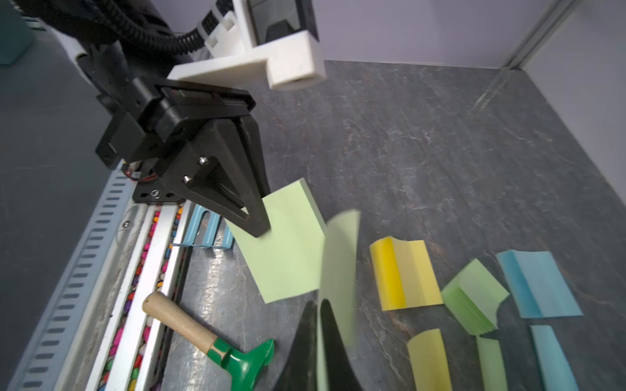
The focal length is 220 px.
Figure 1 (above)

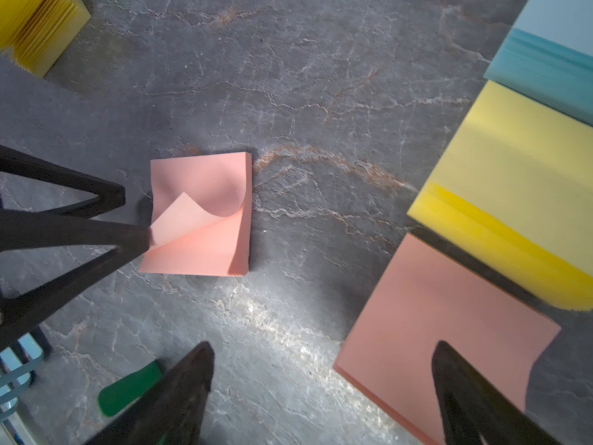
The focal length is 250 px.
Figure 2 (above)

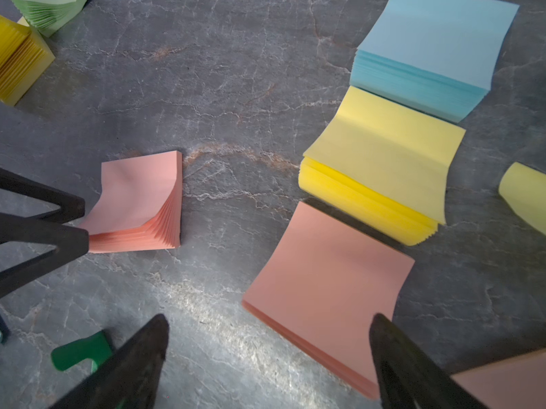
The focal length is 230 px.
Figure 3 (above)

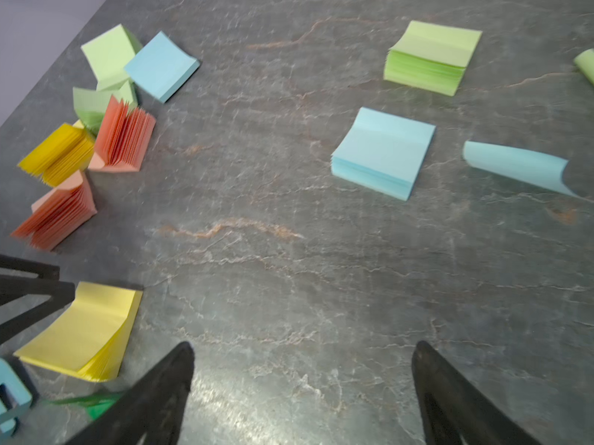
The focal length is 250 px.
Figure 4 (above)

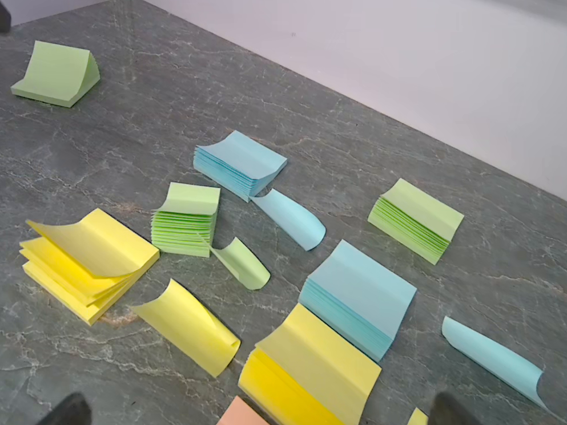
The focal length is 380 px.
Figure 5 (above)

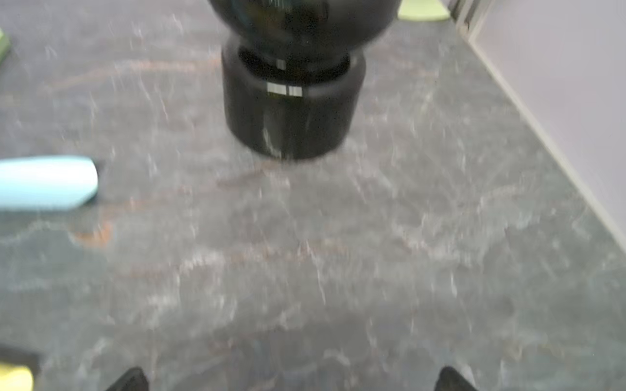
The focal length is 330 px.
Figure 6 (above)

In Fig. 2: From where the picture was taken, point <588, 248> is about 9.0 cm away.
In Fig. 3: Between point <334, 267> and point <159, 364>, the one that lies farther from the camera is point <334, 267>.
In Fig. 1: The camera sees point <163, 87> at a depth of 11.1 cm.
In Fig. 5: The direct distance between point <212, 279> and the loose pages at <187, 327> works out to 4.9 cm.
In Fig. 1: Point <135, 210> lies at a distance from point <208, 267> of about 13.9 cm.
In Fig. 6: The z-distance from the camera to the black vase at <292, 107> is 18.3 cm.
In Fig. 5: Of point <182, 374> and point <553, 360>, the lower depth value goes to point <182, 374>.
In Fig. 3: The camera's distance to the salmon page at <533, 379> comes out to 12.9 cm.
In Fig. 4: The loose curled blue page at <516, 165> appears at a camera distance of 21.7 cm.
